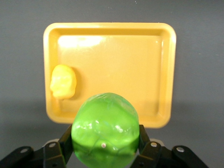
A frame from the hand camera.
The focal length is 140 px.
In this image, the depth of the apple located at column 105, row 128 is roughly 0.123 metres.
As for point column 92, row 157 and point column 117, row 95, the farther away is point column 117, row 95.
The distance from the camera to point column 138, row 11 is 0.348 metres.
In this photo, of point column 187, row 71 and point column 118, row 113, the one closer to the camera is point column 118, row 113.
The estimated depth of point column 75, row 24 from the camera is 0.339 metres.
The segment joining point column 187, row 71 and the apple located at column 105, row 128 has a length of 0.320 metres.
